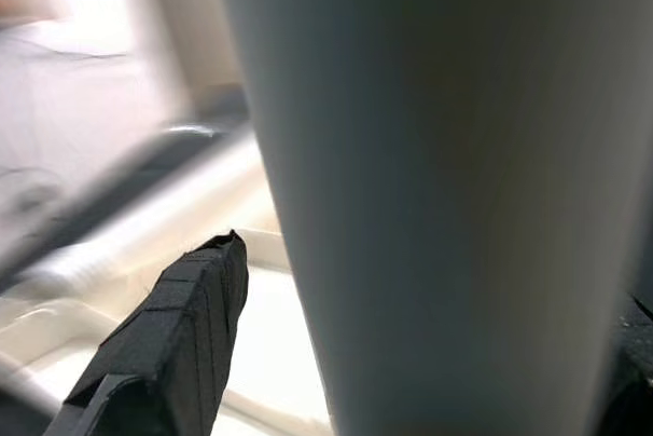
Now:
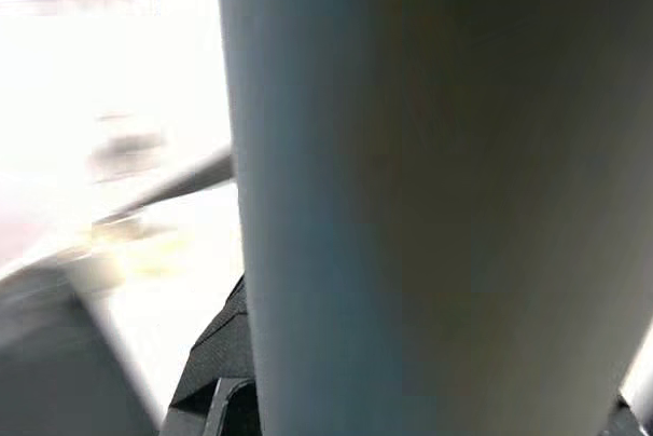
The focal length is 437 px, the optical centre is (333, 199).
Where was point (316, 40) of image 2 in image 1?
out of view
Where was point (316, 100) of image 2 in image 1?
out of view
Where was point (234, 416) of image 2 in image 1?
on the gripper
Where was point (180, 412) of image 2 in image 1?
on the gripper
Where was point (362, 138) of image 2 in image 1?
out of view
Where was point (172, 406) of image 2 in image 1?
on the gripper
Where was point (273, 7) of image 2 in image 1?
out of view
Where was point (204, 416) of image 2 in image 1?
on the gripper
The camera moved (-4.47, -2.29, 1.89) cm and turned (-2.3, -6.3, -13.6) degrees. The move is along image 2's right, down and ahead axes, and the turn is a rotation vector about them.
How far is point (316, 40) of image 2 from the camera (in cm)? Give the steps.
Same point in image 1: out of view, so can't triangulate
Depth by eye ≈ 4.0 cm
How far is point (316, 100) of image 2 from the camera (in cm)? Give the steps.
Same point in image 1: out of view, so can't triangulate
Depth by eye ≈ 4.3 cm
